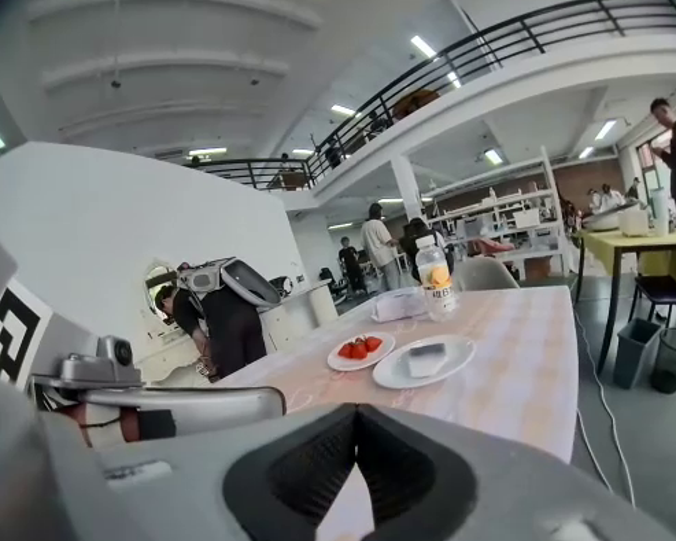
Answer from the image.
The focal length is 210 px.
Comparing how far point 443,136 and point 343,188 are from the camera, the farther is point 343,188.
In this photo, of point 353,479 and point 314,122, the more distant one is point 314,122.
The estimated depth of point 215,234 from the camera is two hundred nine centimetres.
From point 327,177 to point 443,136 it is two hundred thirty-three centimetres.
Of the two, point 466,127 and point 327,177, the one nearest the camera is point 466,127.
